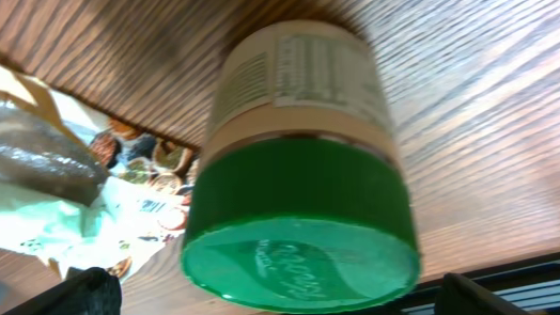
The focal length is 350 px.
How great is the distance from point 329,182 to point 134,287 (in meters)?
0.35

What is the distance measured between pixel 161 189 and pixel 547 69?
17.6cm

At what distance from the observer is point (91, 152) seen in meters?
0.15

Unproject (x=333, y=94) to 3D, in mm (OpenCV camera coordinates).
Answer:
(15, -18, 99)

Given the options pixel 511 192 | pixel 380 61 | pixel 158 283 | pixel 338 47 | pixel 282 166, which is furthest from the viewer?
pixel 158 283

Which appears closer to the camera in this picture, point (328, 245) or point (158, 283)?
point (328, 245)

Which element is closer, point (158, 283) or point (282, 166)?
point (282, 166)

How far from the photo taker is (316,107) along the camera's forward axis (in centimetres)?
9.4

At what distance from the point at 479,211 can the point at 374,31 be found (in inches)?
5.95

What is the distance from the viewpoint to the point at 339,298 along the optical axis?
10.9cm

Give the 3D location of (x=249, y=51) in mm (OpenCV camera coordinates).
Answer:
(-10, -36, 120)

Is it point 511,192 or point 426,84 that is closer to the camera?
point 426,84

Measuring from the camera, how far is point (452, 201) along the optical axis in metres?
0.21

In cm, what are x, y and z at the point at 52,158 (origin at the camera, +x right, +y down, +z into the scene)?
(-10.0, 0.0, 15.0)

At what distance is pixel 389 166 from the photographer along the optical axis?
0.09 meters

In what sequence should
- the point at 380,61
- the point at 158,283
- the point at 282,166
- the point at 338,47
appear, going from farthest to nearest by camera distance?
the point at 158,283 > the point at 380,61 > the point at 338,47 > the point at 282,166

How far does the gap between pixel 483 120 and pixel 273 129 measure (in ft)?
0.39

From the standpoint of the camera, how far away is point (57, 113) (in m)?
0.15

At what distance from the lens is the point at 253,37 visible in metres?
0.12

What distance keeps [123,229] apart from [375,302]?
0.14 metres

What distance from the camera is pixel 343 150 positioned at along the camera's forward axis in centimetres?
8.7

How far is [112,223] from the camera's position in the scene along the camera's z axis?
0.16 meters

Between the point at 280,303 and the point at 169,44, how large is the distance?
106 mm
